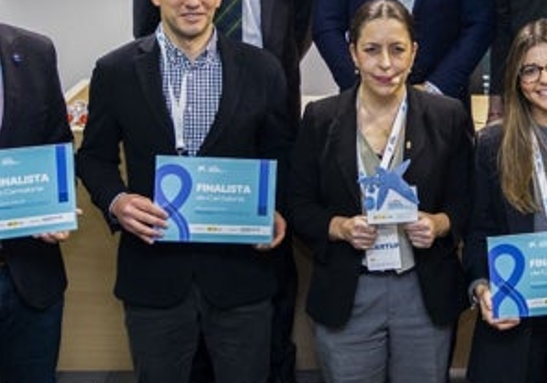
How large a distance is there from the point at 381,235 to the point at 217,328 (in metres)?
0.50

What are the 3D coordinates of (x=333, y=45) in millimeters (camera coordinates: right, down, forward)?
(168, -408, 3231)

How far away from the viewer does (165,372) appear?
2.98 m

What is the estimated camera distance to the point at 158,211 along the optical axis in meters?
2.80

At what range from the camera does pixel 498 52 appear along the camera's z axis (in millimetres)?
3241

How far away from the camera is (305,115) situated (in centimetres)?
286

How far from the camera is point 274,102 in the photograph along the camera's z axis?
9.47 ft

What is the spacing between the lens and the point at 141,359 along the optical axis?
9.79 ft

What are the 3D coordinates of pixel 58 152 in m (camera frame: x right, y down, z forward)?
(-0.50, -0.09, 2.77)

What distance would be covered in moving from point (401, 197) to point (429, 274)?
260 millimetres

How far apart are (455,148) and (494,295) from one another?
1.24 feet

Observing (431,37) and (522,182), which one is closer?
(522,182)

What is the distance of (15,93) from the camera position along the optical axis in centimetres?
279

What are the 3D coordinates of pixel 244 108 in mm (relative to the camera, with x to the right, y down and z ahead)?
(-69, -203, 2838)

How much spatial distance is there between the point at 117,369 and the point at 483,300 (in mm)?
1546

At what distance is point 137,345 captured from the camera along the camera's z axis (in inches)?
117

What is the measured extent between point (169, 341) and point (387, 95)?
0.83m

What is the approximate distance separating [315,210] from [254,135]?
9.4 inches

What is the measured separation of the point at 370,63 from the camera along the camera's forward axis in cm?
272

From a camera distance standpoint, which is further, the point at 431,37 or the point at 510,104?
the point at 431,37
